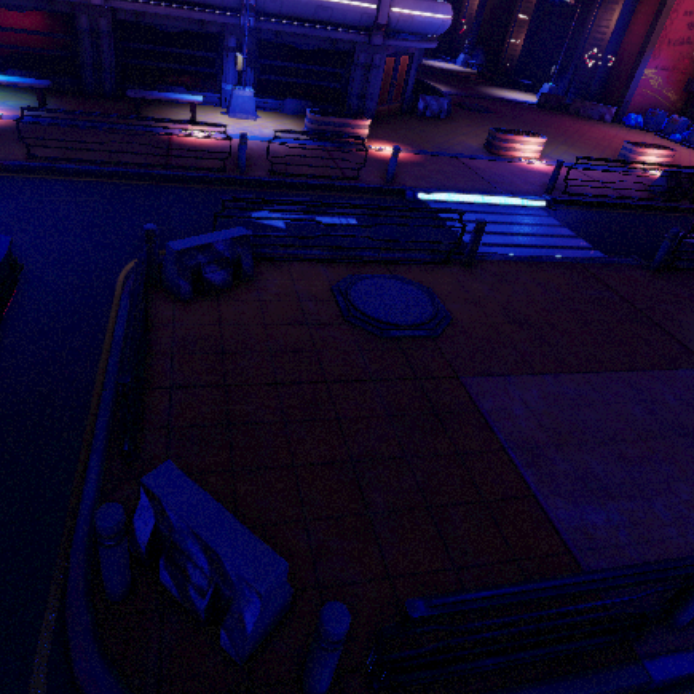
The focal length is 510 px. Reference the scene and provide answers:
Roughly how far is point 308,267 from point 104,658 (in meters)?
7.05

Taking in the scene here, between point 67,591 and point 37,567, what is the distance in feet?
1.79

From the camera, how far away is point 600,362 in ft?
29.3

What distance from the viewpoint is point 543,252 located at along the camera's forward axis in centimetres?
1291

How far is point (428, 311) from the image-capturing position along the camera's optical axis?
9.07 m

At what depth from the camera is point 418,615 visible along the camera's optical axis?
3.67 metres

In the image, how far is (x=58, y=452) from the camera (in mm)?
5790

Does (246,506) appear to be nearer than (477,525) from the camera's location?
Yes

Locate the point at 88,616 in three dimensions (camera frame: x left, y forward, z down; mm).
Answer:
(2178, 4395, 2237)

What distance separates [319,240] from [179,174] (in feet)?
14.6

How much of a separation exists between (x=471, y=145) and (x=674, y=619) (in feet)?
60.4

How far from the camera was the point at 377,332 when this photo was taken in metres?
8.40

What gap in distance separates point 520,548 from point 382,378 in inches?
110

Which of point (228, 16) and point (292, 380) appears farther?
point (228, 16)

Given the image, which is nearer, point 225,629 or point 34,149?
point 225,629

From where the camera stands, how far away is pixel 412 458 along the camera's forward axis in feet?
21.2

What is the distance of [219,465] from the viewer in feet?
19.1

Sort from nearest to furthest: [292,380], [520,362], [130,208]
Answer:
[292,380] → [520,362] → [130,208]

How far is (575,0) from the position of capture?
32.8 metres

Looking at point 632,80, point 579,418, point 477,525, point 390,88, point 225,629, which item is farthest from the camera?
point 632,80

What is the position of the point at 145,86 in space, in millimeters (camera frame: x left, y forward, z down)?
(7579, 17979, -9809)

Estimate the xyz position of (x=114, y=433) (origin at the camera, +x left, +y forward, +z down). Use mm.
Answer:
(2716, 5902, 979)

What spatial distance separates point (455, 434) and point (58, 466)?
4795mm
